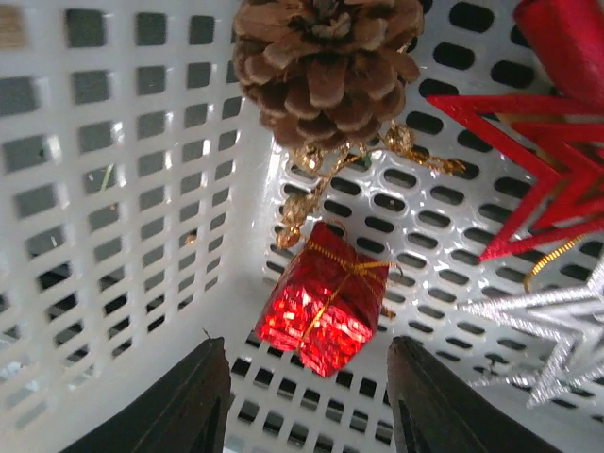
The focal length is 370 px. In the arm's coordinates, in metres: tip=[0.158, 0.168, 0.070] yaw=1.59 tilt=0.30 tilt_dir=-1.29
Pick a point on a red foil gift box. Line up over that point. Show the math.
Red foil gift box: pixel (321, 302)
Spot straight below the gripper: (325, 310)
Gap right in the picture ~ -0.002 m
Gap up in the picture ~ 0.002 m
Picture right, in the arm's axes = (cos(yaw), sin(yaw)) = (cos(1.59), sin(1.59)) = (-0.019, 1.000)
Picture up, in the arm's axes = (-sin(yaw), cos(yaw)) = (-1.000, -0.019)
Move = gap right * picture right + gap up * picture up = -0.002 * (-0.019, 1.000) + 0.002 * (-1.000, -0.019) = (-0.002, -0.002) m
New position = tip + move = (0.158, 0.168) + (-0.002, -0.002) = (0.156, 0.166) m
Length of the move = sqrt((-0.002)**2 + (-0.002)**2) = 0.003 m
Lined up before moving (within 0.02 m)? 0.003 < 0.02, so yes
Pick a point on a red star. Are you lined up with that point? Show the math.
Red star: pixel (543, 170)
Spot straight below the gripper: (325, 310)
Gap right in the picture ~ 0.050 m
Gap up in the picture ~ 0.042 m
Picture right, in the arm's axes = (cos(yaw), sin(yaw)) = (cos(1.59), sin(1.59)) = (-0.019, 1.000)
Picture up, in the arm's axes = (-sin(yaw), cos(yaw)) = (-1.000, -0.019)
Move = gap right * picture right + gap up * picture up = 0.050 * (-0.019, 1.000) + 0.042 * (-1.000, -0.019) = (-0.043, 0.049) m
New position = tip + move = (0.158, 0.168) + (-0.043, 0.049) = (0.115, 0.217) m
Length of the move = sqrt((-0.043)**2 + 0.049**2) = 0.065 m
Lined up (within 0.02 m)? 0.065 >= 0.02, so no
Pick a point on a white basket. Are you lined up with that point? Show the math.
White basket: pixel (241, 311)
Spot straight below the gripper: (325, 310)
Gap right in the picture ~ -0.044 m
Gap up in the picture ~ -0.036 m
Picture right, in the arm's axes = (cos(yaw), sin(yaw)) = (cos(1.59), sin(1.59)) = (-0.019, 1.000)
Picture up, in the arm's axes = (-sin(yaw), cos(yaw)) = (-1.000, -0.019)
Move = gap right * picture right + gap up * picture up = -0.044 * (-0.019, 1.000) + (-0.036) * (-1.000, -0.019) = (0.037, -0.043) m
New position = tip + move = (0.158, 0.168) + (0.037, -0.043) = (0.195, 0.125) m
Length of the move = sqrt(0.037**2 + (-0.043)**2) = 0.057 m
Lined up (within 0.02 m)? 0.057 >= 0.02, so no
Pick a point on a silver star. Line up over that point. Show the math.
Silver star: pixel (557, 330)
Spot straight below the gripper: (325, 310)
Gap right in the picture ~ 0.070 m
Gap up in the picture ~ -0.010 m
Picture right, in the arm's axes = (cos(yaw), sin(yaw)) = (cos(1.59), sin(1.59)) = (-0.019, 1.000)
Picture up, in the arm's axes = (-sin(yaw), cos(yaw)) = (-1.000, -0.019)
Move = gap right * picture right + gap up * picture up = 0.070 * (-0.019, 1.000) + (-0.010) * (-1.000, -0.019) = (0.009, 0.070) m
New position = tip + move = (0.158, 0.168) + (0.009, 0.070) = (0.167, 0.238) m
Length of the move = sqrt(0.009**2 + 0.070**2) = 0.071 m
Lined up before moving (within 0.02 m)? 0.071 >= 0.02, so no
